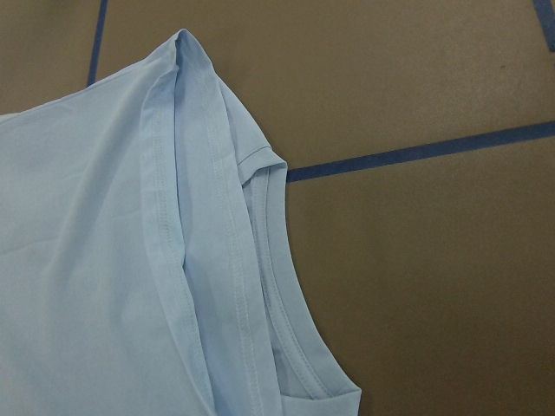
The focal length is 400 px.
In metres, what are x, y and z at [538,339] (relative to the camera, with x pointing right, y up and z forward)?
(0.138, -0.071, 0.213)

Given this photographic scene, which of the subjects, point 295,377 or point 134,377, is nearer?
point 295,377

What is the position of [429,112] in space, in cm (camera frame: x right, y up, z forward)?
(10.4, 6.5, 27.7)

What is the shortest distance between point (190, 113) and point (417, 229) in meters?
0.21

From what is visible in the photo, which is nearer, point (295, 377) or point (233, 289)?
point (295, 377)

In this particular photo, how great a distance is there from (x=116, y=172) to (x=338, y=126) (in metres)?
0.20

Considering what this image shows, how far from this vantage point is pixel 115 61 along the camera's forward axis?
0.41m

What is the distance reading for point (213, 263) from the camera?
29.4 cm

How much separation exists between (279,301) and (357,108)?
151 mm

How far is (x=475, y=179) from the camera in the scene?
251mm

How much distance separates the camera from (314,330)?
10.00 inches

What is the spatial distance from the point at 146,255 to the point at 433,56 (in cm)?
26.2

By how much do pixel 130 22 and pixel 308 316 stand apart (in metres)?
0.36

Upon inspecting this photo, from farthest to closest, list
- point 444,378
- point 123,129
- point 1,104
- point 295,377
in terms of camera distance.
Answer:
point 1,104
point 123,129
point 295,377
point 444,378

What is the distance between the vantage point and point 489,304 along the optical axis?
226 millimetres

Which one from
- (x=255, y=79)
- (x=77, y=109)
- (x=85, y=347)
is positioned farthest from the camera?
(x=77, y=109)

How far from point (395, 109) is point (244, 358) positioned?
201 mm

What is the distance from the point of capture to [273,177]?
301mm

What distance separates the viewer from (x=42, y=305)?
13.16 inches

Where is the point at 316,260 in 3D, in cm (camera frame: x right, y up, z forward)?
(2.6, -3.6, 26.9)

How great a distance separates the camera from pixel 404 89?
0.29m

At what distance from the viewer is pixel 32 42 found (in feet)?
1.58
